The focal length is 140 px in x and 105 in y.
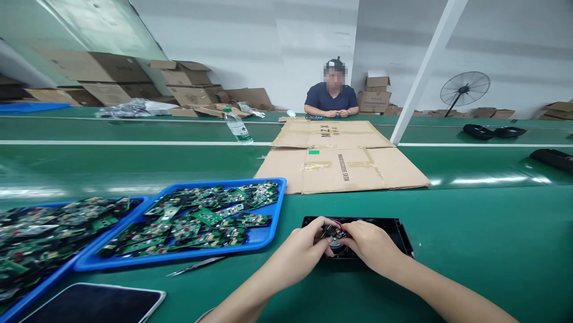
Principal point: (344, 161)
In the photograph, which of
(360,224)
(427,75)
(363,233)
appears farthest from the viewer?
(427,75)

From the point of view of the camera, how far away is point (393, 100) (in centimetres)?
300.1

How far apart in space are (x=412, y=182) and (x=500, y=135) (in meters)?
1.109

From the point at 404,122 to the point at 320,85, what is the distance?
97.6 centimetres

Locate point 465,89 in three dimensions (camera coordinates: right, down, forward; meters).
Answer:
(1.970, -1.555, 2.306)

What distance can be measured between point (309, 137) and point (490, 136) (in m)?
1.277

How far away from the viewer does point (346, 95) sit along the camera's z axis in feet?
4.611

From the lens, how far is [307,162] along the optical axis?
0.610m

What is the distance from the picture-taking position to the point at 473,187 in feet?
1.815

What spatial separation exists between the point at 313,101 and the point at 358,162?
1.075m

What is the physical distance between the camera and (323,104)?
4.357 ft

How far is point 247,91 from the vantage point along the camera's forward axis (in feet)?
8.585

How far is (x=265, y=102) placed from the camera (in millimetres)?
2743

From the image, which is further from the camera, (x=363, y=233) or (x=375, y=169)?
(x=375, y=169)

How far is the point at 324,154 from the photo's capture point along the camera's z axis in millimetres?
674

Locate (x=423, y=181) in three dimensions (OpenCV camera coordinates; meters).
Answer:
(0.299, 0.101, 0.539)

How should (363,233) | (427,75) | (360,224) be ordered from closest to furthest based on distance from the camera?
1. (363,233)
2. (360,224)
3. (427,75)

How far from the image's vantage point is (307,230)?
210mm

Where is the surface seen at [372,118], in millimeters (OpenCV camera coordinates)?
(309, -632, 1582)

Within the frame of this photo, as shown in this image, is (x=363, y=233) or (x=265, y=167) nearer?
(x=363, y=233)

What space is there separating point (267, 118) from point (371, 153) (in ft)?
3.199

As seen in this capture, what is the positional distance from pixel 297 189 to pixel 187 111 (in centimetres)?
141.5

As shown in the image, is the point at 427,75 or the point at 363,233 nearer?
the point at 363,233
